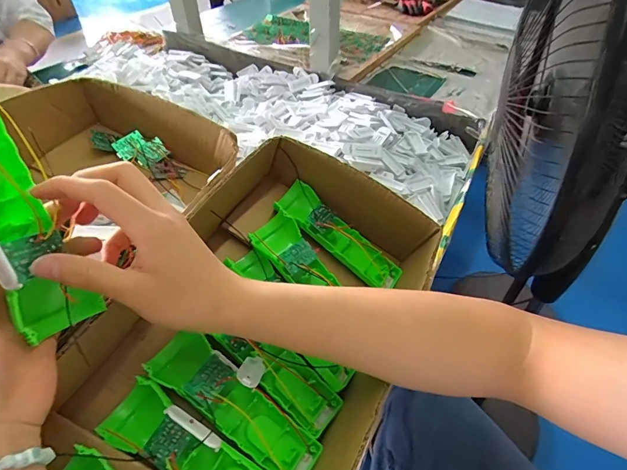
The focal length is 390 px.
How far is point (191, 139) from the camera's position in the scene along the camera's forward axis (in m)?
0.47

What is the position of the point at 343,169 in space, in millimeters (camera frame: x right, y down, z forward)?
(33, -70, 413)

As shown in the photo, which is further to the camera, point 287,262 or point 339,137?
point 339,137

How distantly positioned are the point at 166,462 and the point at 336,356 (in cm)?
14.9

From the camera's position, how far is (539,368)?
0.27 m

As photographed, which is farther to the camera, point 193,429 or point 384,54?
point 384,54

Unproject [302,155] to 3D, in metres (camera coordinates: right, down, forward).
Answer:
(-0.011, -0.087, 0.422)

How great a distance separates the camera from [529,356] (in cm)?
27.1

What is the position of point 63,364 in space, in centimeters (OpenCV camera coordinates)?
(-19.6, 10.2, 31.7)

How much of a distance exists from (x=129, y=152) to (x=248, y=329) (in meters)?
0.31

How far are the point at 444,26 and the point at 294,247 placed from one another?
40.86 inches

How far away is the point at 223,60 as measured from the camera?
2.720 ft

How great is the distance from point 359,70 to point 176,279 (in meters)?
0.77

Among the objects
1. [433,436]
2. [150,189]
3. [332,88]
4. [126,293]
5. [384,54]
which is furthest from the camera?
[384,54]

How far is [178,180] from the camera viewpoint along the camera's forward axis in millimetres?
465

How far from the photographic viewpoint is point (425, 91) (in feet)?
2.85

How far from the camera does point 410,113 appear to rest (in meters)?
0.67

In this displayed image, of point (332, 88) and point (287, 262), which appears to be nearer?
point (287, 262)

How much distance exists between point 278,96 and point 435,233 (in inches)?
17.94

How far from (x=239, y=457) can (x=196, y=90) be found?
2.023ft

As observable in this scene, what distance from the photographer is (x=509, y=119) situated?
1.431ft

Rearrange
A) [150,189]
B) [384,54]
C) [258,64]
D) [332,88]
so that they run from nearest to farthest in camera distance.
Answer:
1. [150,189]
2. [332,88]
3. [258,64]
4. [384,54]

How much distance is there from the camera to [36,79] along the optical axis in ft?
2.79
